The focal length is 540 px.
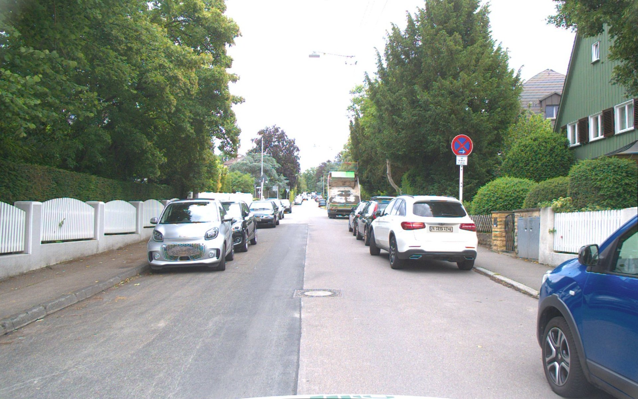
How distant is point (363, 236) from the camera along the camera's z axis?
20.8 meters

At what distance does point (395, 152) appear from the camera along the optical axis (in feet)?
86.8

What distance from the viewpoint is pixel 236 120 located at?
19.4 meters

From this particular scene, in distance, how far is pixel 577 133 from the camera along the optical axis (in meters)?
23.6

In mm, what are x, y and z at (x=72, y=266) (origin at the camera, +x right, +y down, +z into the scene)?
(-5553, 1485, 11849)

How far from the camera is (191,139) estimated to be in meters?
21.6

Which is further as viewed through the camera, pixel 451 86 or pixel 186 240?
pixel 451 86

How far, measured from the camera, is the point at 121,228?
16390 millimetres

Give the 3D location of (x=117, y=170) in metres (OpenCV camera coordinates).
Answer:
(-8.38, -0.99, 21.71)

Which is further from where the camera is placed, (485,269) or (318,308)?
(485,269)

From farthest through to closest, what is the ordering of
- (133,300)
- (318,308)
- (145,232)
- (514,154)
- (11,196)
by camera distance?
1. (514,154)
2. (145,232)
3. (11,196)
4. (133,300)
5. (318,308)

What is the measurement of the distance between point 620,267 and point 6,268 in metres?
10.0

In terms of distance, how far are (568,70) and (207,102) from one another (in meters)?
16.0

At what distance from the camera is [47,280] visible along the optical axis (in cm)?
1004

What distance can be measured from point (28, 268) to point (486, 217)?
13689 mm

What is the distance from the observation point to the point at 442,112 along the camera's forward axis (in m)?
24.1

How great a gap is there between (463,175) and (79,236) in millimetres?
17992

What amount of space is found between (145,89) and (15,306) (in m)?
12.1

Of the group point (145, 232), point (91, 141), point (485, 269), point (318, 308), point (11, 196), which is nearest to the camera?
point (318, 308)

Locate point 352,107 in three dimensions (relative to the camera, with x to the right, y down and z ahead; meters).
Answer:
(1.84, -5.56, 35.13)

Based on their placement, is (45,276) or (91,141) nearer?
(45,276)

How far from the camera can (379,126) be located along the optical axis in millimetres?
30554

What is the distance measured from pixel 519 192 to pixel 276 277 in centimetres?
1121
